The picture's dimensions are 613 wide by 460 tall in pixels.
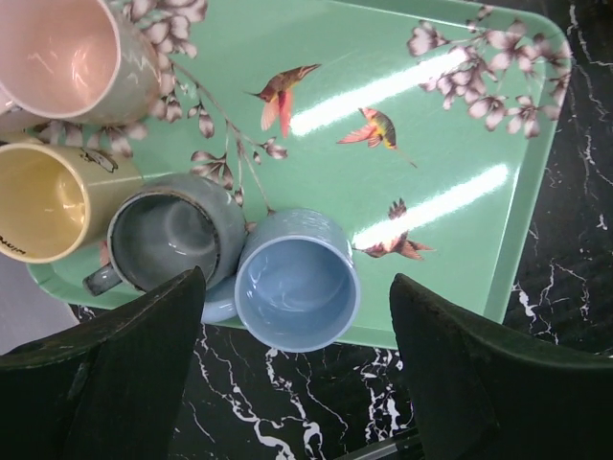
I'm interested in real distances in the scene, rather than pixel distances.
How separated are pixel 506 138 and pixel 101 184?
33.7 cm

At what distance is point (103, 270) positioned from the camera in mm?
274

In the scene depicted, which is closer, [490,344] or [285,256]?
[490,344]

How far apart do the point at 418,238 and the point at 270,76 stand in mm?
197

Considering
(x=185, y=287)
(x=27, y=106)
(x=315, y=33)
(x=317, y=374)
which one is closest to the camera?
(x=185, y=287)

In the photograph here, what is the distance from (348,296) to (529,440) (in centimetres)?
22.9

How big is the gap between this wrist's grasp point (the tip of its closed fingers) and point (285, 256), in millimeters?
173

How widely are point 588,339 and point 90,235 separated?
1.529 ft

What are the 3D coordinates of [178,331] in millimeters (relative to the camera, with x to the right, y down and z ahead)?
(-38, 31, 118)

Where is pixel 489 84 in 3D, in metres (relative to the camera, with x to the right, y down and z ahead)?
(0.167, -0.129, 0.325)

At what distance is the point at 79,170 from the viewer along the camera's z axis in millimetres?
248

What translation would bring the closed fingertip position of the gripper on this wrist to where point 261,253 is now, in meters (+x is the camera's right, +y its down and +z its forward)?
(-0.027, -0.003, 0.137)

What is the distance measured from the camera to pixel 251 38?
1.037ft

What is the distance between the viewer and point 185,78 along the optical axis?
321 mm

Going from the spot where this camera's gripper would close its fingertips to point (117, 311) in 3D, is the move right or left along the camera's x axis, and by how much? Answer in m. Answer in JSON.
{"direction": "left", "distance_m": 0.047}

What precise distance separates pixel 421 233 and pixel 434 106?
113 millimetres

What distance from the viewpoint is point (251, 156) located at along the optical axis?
33.4 centimetres

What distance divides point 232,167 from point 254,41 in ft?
0.352

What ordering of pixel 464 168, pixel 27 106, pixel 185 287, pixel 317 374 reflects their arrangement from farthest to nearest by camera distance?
pixel 317 374, pixel 464 168, pixel 27 106, pixel 185 287

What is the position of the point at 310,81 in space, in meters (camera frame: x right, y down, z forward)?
(0.010, -0.130, 0.323)

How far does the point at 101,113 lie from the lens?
25.7 cm

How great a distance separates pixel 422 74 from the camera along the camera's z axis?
323mm

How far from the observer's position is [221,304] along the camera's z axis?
28.0 centimetres

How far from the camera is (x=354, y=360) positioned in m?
0.379

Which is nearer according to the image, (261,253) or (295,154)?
(261,253)

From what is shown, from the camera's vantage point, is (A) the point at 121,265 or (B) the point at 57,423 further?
(A) the point at 121,265

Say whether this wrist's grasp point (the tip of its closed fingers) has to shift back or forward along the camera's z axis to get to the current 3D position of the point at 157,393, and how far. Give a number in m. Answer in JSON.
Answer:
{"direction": "back", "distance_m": 0.048}
